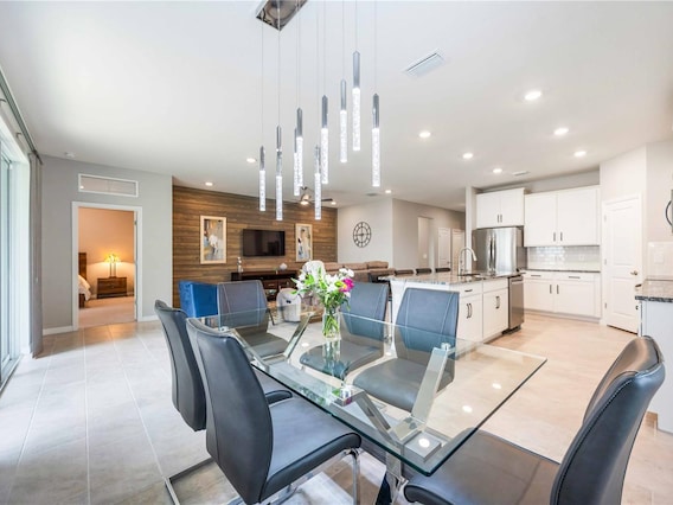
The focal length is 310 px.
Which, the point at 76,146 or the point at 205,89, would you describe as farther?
the point at 76,146

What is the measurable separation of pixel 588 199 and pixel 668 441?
4.41 m

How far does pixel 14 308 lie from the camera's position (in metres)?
3.69

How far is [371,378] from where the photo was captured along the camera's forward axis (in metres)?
1.76

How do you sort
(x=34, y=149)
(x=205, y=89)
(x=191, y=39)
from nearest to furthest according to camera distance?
(x=191, y=39) < (x=205, y=89) < (x=34, y=149)

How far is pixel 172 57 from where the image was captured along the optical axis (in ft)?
7.81

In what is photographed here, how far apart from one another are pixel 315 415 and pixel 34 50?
319cm

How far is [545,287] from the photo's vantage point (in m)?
5.49

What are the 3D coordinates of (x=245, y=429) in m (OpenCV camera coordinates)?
(-0.29, 0.56, 0.99)

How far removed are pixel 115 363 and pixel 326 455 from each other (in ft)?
11.1

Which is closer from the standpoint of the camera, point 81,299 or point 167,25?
point 167,25

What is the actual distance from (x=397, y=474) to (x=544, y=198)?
612cm

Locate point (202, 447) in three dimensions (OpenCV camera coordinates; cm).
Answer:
(-85, 124, 200)

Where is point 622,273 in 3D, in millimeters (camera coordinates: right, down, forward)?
(4256, 307, 4353)

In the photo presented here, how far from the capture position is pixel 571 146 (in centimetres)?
409

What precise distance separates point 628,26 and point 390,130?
2163 mm

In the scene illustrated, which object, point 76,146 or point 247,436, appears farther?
point 76,146

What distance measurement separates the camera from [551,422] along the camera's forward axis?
211 cm

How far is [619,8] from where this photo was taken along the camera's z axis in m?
1.80

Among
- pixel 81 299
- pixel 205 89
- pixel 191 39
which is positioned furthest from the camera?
pixel 81 299

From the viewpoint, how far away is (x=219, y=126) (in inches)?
143

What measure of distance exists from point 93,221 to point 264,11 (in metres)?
9.23

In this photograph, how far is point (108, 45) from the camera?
2264mm
